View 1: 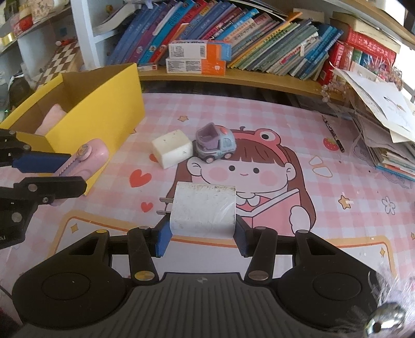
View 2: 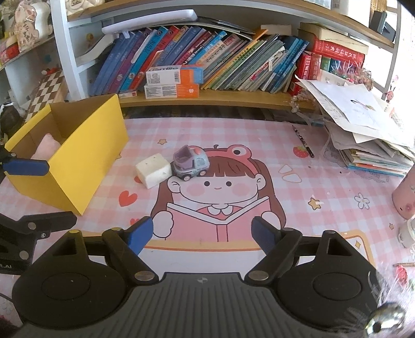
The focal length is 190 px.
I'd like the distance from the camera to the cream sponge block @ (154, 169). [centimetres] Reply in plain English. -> The cream sponge block @ (154, 169) lies at roughly 31.3 cm from the camera.
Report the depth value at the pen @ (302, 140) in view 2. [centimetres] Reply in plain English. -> The distance from the camera to the pen @ (302, 140) in view 2 comes out to 40.6 cm.
